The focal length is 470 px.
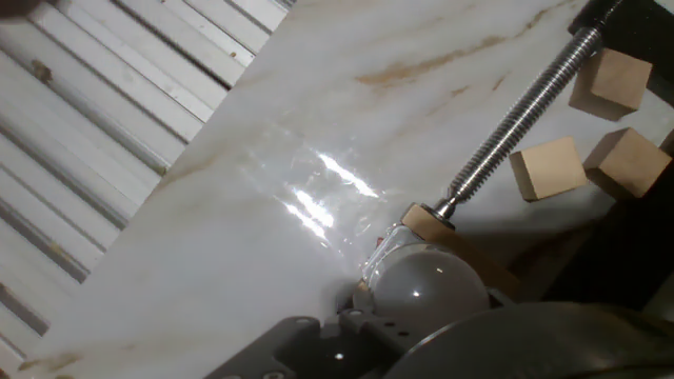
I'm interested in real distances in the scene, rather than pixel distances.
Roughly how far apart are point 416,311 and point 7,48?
1.092 ft

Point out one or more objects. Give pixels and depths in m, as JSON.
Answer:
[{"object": "globe", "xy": [428, 284], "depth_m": 0.187}, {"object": "threaded metal rod", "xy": [527, 105], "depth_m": 0.288}]

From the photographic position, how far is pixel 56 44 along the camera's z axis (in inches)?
12.90

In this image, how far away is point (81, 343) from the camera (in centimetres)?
31.7

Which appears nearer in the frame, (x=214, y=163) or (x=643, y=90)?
(x=643, y=90)

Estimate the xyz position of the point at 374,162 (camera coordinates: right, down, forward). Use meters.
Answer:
(0.020, -0.019, 0.310)

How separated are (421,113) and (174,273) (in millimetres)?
193

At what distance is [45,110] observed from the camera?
1.068 feet

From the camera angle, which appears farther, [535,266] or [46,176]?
[46,176]

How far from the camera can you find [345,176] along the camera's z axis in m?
0.311

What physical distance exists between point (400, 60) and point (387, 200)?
0.301 feet

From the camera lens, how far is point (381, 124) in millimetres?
310

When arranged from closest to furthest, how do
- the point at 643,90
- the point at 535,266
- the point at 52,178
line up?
the point at 643,90 → the point at 535,266 → the point at 52,178

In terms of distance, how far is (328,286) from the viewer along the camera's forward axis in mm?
309

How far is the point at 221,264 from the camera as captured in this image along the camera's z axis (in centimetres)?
31.4

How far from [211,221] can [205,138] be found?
5.5 centimetres

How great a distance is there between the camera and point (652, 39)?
281mm

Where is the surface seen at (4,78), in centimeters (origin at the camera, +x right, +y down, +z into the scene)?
(-23.4, -7.8, 32.8)
